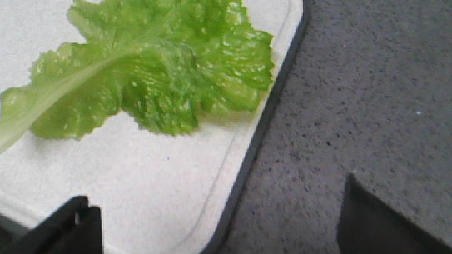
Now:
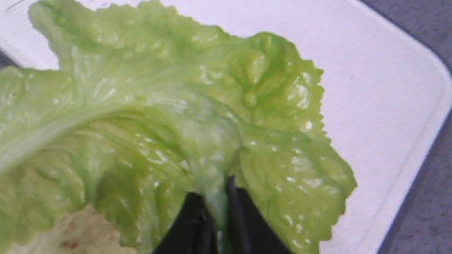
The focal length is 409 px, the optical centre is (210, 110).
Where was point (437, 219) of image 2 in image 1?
[302, 142]
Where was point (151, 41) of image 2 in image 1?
moved
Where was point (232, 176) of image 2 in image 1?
moved
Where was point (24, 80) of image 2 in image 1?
moved
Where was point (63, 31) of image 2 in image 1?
moved
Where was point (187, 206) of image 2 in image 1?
on the gripper
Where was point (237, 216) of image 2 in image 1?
on the gripper
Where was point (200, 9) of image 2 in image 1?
out of view
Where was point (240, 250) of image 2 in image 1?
on the gripper
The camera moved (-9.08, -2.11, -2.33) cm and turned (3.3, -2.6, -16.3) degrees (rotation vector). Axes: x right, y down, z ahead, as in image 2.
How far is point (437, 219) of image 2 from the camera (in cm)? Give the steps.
Same point in image 1: (302, 142)
Lens distortion: small
With the camera's turn undone = (302, 142) rotated by (-3.3, 2.6, 16.3) degrees = (306, 194)
Shift in x = 306 - 437 = -131 px
Pixels from centre = 306 - 210 = 96 px
Depth = (focal length * move right - pixels from centre * move ahead) / shift = (409 * (-9.08) - 96 * (-2.33)) / (-131) = (-3713.72 - (-223.68)) / (-131) = -3490.04 / (-131) = 26.6 cm
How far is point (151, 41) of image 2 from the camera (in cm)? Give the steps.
Same point in image 1: it moved, so can't triangulate
Depth ~ 13.9 cm
